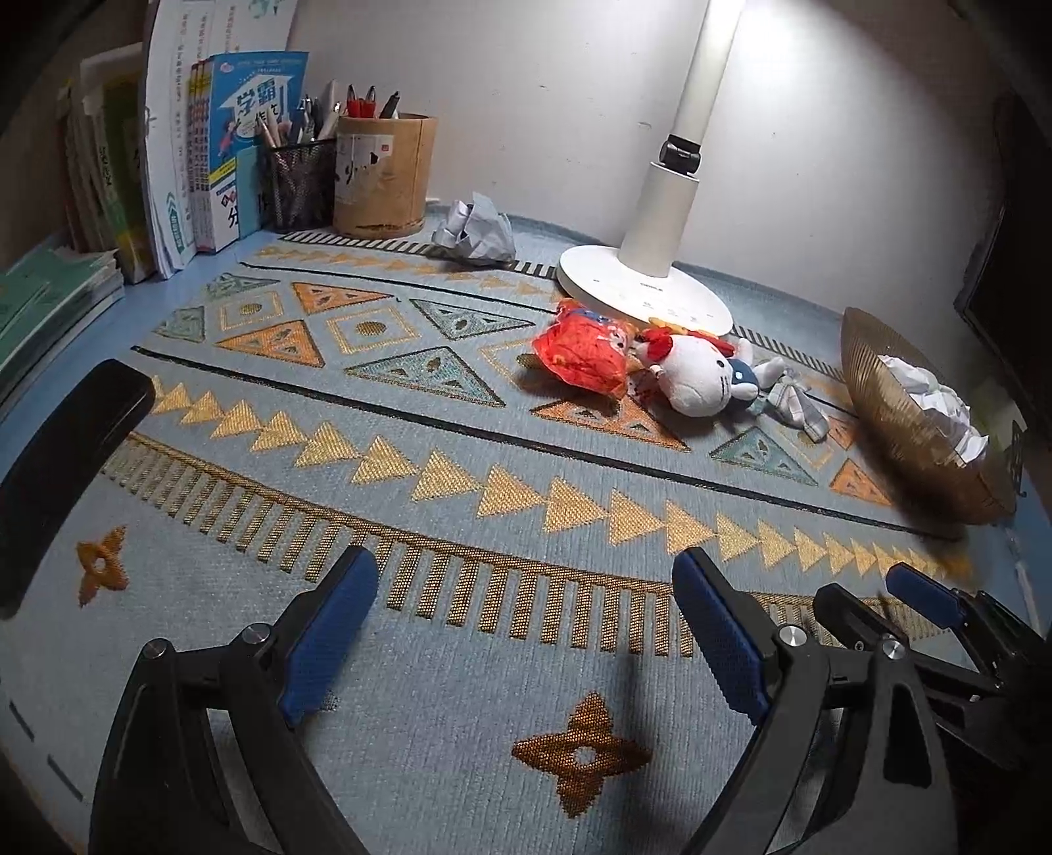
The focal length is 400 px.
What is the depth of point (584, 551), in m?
0.149
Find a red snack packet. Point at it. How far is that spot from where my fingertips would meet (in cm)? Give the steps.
Where the fingertips would meet: pixel (520, 544), depth: about 13.1 cm
Red snack packet: pixel (582, 348), depth: about 20.4 cm
Ahead = object depth - fingertip depth = 20.4 - 13.1 = 7.3 cm
Right of the fingertips: about 3.2 cm
Down from the fingertips: about -8.2 cm
Straight-line distance = sqrt(ahead^2 + right^2 + down^2) = sqrt(7.3^2 + 3.2^2 + (-8.2)^2) = 11.4 cm
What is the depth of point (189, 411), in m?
0.154
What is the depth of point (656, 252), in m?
0.309
